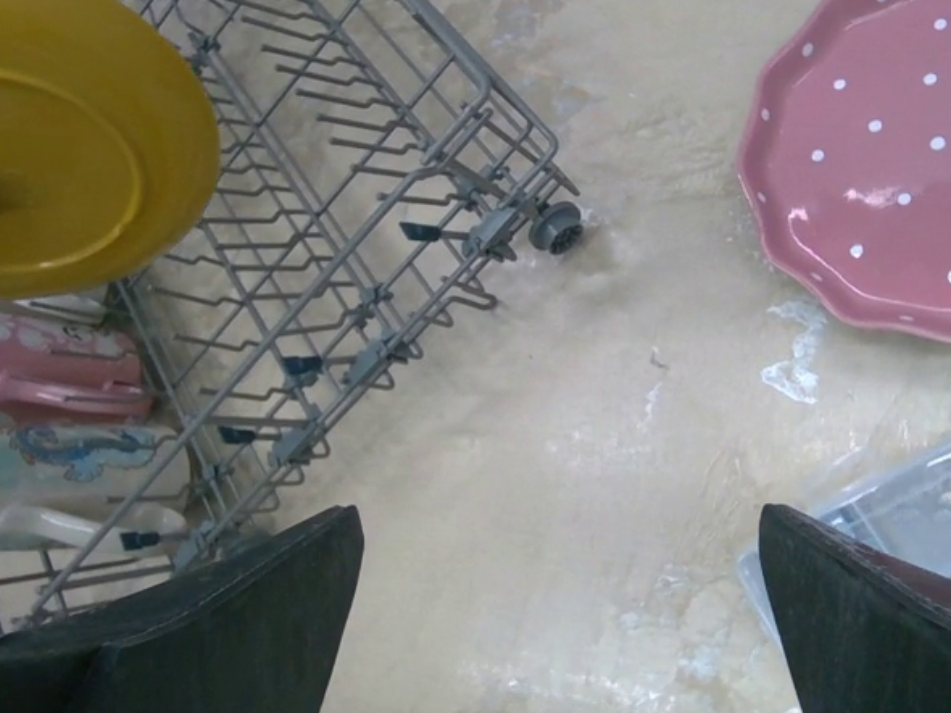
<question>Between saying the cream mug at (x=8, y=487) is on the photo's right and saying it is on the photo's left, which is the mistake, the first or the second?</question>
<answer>the first</answer>
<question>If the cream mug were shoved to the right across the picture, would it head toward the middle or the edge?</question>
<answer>the middle</answer>
